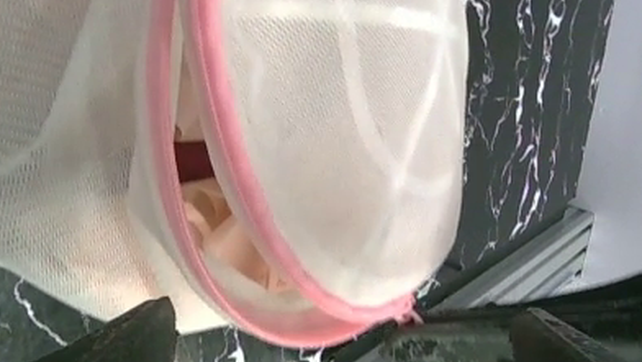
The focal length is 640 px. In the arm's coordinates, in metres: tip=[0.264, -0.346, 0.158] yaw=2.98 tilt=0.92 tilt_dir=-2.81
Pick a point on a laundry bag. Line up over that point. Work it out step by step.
Laundry bag: at (149, 66)
Where the gripper would land: (290, 289)
Error right in the picture ≈ -0.019 m
Error up in the picture ≈ 0.056 m
Picture right, in the arm's axes = (cos(yaw), sin(yaw)) = (cos(2.98), sin(2.98)) = (-0.987, 0.161)
Picture up, in the arm's axes = (-sin(yaw), cos(yaw)) = (-0.161, -0.987)
Move = error right * picture right + error up * picture up = -0.019 * (-0.987, 0.161) + 0.056 * (-0.161, -0.987) = (0.010, -0.058) m
New position = tip + move = (0.264, -0.346) + (0.010, -0.058) = (0.274, -0.404) m
Length of the move = sqrt(0.010^2 + (-0.058)^2) = 0.059 m
Lined up before the move (within 0.02 m)? 0.059 >= 0.02, so no
